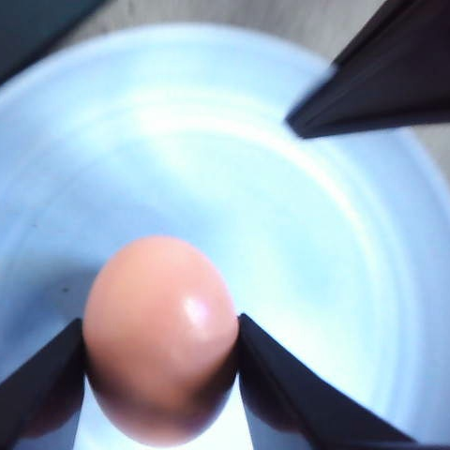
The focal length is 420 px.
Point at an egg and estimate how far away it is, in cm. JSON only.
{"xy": [160, 323], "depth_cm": 9.5}
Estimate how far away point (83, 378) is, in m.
0.088
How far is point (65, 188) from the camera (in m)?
0.193
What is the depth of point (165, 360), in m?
0.093
